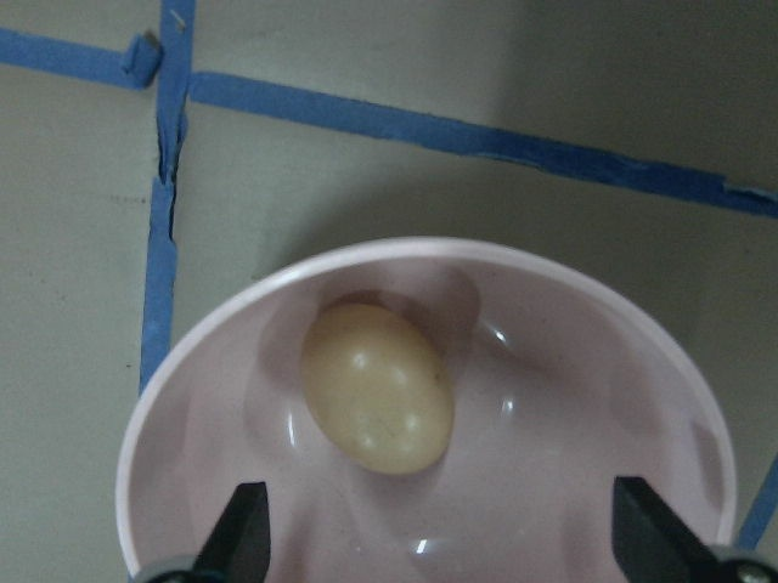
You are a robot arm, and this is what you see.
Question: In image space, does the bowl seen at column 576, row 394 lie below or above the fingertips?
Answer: above

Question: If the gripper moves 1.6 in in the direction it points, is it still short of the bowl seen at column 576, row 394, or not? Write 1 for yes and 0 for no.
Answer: 0

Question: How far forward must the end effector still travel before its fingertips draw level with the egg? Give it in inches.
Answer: around 0.4 in

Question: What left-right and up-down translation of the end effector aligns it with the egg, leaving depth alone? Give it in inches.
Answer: 0.6 in to the left, 1.0 in up

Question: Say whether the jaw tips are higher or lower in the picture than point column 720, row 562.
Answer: higher

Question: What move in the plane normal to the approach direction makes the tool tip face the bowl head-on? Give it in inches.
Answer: 1.8 in to the right, 0.9 in up

